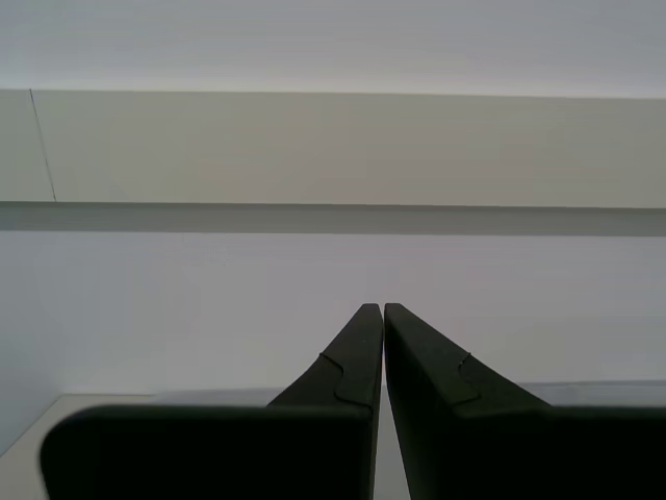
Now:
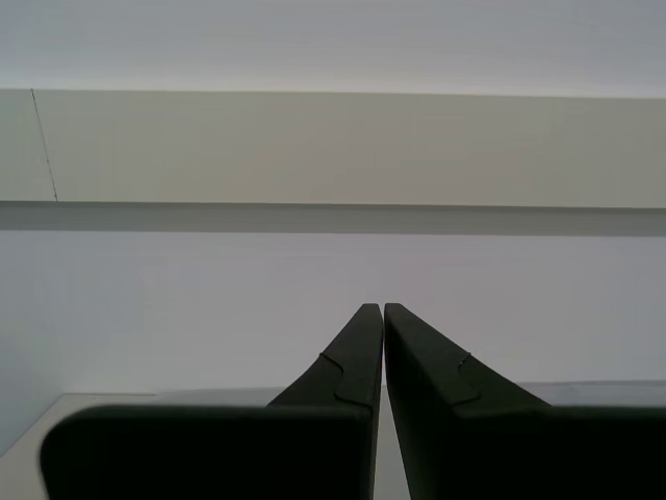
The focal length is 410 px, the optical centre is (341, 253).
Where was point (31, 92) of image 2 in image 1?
[30, 92]
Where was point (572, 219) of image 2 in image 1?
[571, 219]
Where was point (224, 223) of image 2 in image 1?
[223, 223]
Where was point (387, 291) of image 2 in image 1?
[387, 291]
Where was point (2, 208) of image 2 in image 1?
[1, 209]
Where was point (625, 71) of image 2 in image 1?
[624, 71]
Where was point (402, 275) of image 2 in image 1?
[401, 275]
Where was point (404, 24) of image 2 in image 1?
[402, 24]
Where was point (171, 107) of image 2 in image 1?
[169, 108]
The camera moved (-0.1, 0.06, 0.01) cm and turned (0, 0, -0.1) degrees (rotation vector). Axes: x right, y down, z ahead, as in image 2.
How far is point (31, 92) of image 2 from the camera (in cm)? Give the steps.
In image 1: (30, 92)
Lens distortion: small
Corrected for the turn = (30, 92) rotated by (0, 0, 0.1) degrees = (30, 91)
Shift in x = 30 - 31 = -1 px, too small to triangulate
Depth by eye ≈ 43.0 cm
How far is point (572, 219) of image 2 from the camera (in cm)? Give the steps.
In image 1: (571, 219)
Lens distortion: small
Corrected for the turn = (571, 219) rotated by (0, 0, 0.1) degrees = (571, 219)
Shift in x = 571 - 572 = -1 px, too small to triangulate
Depth by eye ≈ 54.0 cm
